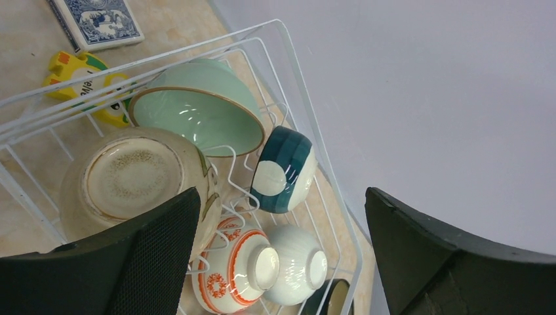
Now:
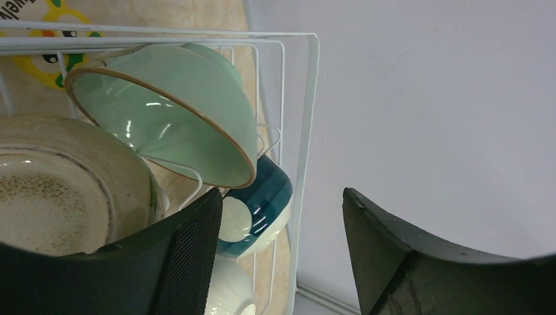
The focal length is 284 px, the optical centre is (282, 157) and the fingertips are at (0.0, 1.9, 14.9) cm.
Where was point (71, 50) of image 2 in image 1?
[124, 96]
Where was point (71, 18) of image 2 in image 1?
[118, 79]
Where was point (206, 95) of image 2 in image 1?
[209, 83]
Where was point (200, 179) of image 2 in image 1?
[233, 150]
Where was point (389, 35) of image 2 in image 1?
out of view
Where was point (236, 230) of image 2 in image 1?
[276, 183]
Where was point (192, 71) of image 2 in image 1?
[196, 73]
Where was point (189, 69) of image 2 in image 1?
[194, 72]
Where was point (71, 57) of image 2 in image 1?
[125, 101]
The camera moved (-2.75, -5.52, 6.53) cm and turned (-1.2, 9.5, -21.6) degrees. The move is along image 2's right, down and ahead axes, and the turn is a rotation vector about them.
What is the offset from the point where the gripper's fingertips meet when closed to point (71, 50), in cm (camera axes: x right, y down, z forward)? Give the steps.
Same point in image 1: (124, 96)
Lens distortion: small
Without the rotation = (124, 96) rotated by (1.2, -9.5, 21.6) degrees = (96, 13)
Parallax in y = 13 - 50 = -37 px
Pixels from centre = 13 - 157 = -144 px
Depth = (focal length * move down - pixels from centre * move ahead) / parallax = (284 * (-5.52) - (-144) * 6.53) / (-37) = (-1567.68 - (-940.32)) / (-37) = -627.36 / (-37) = 17.0 cm
Right of the camera: about -12.8 cm
Down from the camera: about -6.5 cm
Offset = (right, down, depth) - fingertips = (-12.8, -6.5, 17.0) - (0.0, 1.9, 14.9) = (-12.8, -8.4, 2.1) cm
Is that point where the fingertips would close? no
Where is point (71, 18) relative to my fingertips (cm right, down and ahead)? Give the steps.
Same point in image 1: (118, 79)
Lens distortion: small
Without the rotation = (118, 79) rotated by (1.2, -9.5, 21.6) degrees = (96, -7)
Parallax in x = 96 - 71 = 25 px
Pixels from centre = 96 - 282 = -186 px
Depth = (focal length * move right - pixels from centre * move ahead) / parallax = (284 * (-2.75) - (-186) * 6.53) / 25 = (-781 - (-1214.58)) / 25 = 433.58 / 25 = 17.3 cm
Right of the camera = (x - centre x) * depth / focal length = (71 - 282) * 17.3 / 284 = -12.9 cm
Down from the camera = (y - centre y) * depth / focal length = (18 - 157) * 17.3 / 284 = -8.5 cm
Offset = (right, down, depth) - fingertips = (-12.9, -8.5, 17.3) - (0.0, 1.9, 14.9) = (-12.9, -10.4, 2.4) cm
Is that point where the fingertips would close? no
